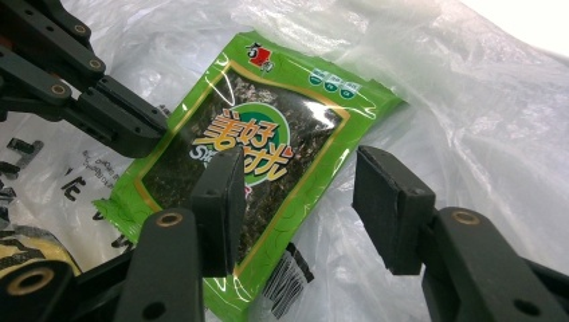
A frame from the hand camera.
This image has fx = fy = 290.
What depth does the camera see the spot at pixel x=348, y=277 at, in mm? Roughly 133 mm
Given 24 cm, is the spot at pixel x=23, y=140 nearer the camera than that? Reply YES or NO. YES
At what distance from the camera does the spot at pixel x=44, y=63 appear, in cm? Roughly 14.9 cm
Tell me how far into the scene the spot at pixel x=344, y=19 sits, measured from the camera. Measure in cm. Roughly 17.9 cm
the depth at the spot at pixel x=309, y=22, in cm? Roughly 18.8 cm
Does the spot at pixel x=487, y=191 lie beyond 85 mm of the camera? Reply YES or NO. YES
